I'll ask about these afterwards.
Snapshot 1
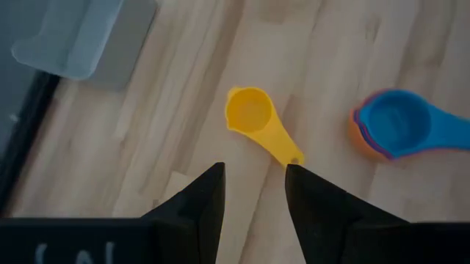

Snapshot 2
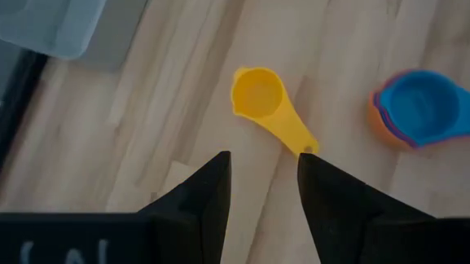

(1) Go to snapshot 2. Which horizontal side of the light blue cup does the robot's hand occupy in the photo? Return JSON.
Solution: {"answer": "left"}
